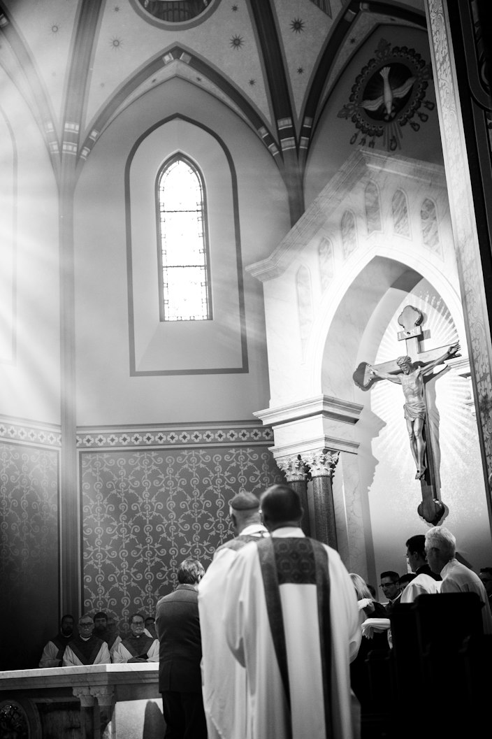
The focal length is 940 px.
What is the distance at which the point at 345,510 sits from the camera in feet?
36.9

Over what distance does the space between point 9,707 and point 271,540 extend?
409cm

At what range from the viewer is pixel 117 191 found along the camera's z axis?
12.9m

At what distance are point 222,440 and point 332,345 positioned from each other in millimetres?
1852

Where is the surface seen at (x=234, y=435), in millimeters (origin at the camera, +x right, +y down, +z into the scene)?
(-148, 837, 12003)

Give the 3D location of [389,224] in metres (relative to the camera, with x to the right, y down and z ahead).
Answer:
(1.68, -1.70, 11.12)

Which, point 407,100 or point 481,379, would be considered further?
point 407,100

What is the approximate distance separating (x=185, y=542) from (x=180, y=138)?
561cm

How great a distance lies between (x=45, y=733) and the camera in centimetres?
694

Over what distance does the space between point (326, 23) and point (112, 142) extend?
10.8 feet

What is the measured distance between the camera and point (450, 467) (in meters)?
11.0

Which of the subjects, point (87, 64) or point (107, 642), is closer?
point (107, 642)

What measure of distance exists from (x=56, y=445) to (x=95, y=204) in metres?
3.40

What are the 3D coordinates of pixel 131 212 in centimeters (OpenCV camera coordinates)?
(-156, -213, 1282)

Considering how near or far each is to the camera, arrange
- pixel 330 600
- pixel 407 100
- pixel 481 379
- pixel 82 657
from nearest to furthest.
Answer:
pixel 330 600 < pixel 481 379 < pixel 82 657 < pixel 407 100

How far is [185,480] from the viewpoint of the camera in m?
11.8

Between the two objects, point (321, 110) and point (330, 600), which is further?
point (321, 110)

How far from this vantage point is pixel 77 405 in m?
12.0

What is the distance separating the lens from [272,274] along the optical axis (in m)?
12.0

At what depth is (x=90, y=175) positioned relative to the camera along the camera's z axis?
1291 centimetres

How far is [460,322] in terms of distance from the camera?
10480 mm

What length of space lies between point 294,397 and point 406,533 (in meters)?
2.09

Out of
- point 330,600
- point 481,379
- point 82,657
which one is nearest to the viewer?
point 330,600
